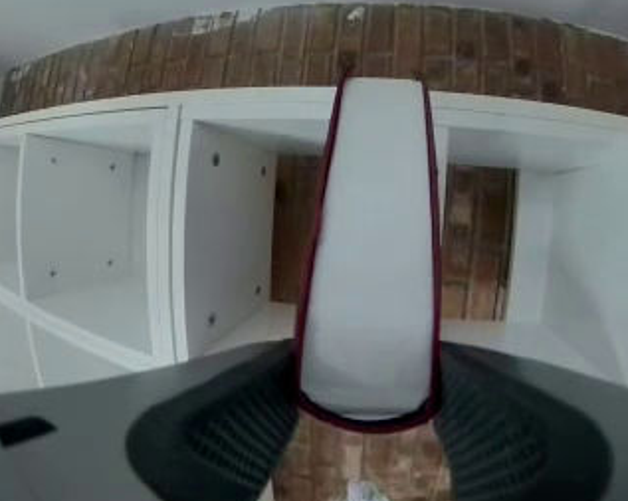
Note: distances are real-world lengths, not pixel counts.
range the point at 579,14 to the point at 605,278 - 533 mm
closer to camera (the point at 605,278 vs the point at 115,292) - The point at 605,278
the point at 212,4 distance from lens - 528 mm
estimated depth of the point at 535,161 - 313 mm
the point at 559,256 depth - 373 mm
